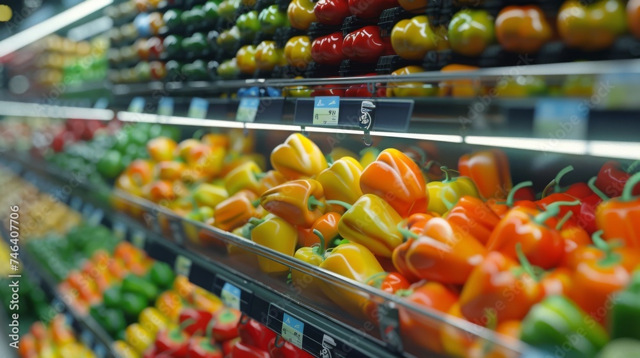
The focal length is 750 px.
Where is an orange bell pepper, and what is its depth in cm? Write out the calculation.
Pixel: (530, 236)
Opposite edges: (491, 234), (562, 238)
Size in the image = √((562 − 491)² + (238 − 234)²) = 71 px
Physical size ≈ 7.6 cm
Depth = focal length × physical size ÷ size in the image = 750 × 7.6 ÷ 71 = 80.3 cm
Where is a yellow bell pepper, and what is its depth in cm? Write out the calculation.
Pixel: (352, 270)
Opposite edges: (347, 311), (352, 242)
Size in the image = √((352 − 347)² + (311 − 242)²) = 69 px
Physical size ≈ 9.0 cm
Depth = focal length × physical size ÷ size in the image = 750 × 9.0 ÷ 69 = 97.8 cm
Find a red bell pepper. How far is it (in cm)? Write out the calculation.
Pixel: (367, 45)
Opposite edges: (342, 46), (390, 43)
Size in the image = √((390 − 342)² + (46 − 43)²) = 48 px
Physical size ≈ 7.0 cm
Depth = focal length × physical size ÷ size in the image = 750 × 7.0 ÷ 48 = 109.4 cm
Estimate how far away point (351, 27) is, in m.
1.137
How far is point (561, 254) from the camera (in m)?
0.810
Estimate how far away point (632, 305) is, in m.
0.683
